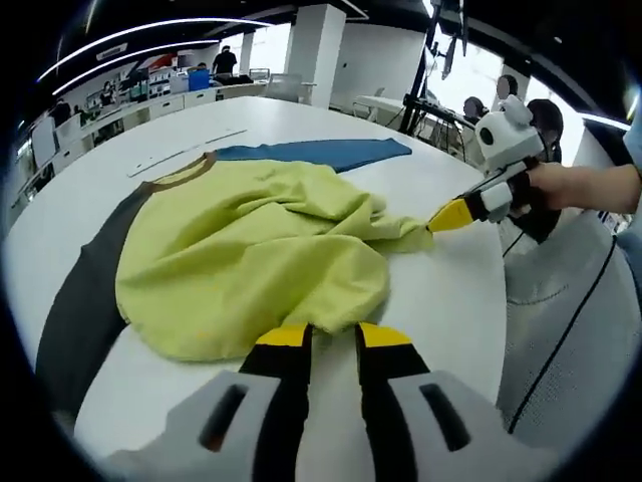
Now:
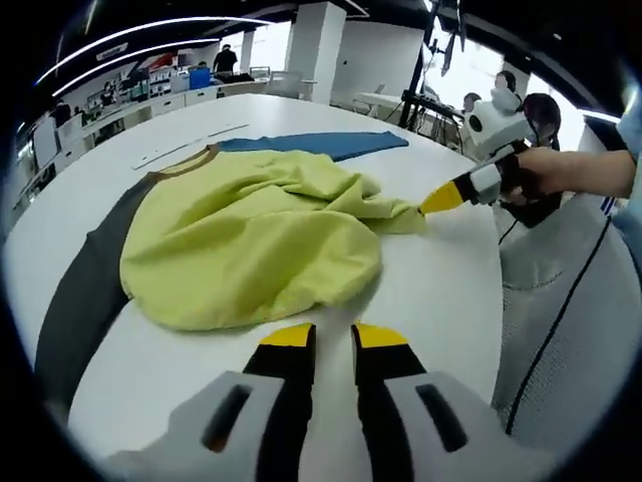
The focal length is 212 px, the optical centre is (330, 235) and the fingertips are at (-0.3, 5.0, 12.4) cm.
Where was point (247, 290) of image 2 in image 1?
[249, 319]
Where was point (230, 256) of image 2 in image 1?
[230, 283]
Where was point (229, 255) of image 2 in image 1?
[229, 282]
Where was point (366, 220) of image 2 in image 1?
[373, 241]
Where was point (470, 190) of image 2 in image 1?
[481, 209]
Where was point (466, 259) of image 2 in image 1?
[472, 277]
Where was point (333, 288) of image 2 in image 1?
[338, 314]
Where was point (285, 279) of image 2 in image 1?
[288, 306]
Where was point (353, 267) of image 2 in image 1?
[359, 293]
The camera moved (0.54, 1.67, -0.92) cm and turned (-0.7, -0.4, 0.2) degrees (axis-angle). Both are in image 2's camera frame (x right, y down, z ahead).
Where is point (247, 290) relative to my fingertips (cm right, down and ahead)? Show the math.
In image 1: (249, 319)
Lens distortion: too large to triangulate
Depth by eye ≈ 13.0 cm
Right of the camera ≈ -5.5 cm
Down from the camera ≈ 3.7 cm
From the fingertips = (right, down, depth) - fingertips = (-5.5, 3.7, 13.0) - (-0.3, 5.0, 12.4) = (-5.2, -1.3, 0.6) cm
Between the fingers? no
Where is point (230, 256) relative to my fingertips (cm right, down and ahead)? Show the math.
In image 1: (230, 283)
Lens distortion: too large to triangulate
Depth by eye ≈ 15.2 cm
Right of the camera ≈ -7.8 cm
Down from the camera ≈ 1.7 cm
From the fingertips = (right, down, depth) - fingertips = (-7.8, 1.7, 15.2) - (-0.3, 5.0, 12.4) = (-7.5, -3.3, 2.8) cm
Between the fingers? no
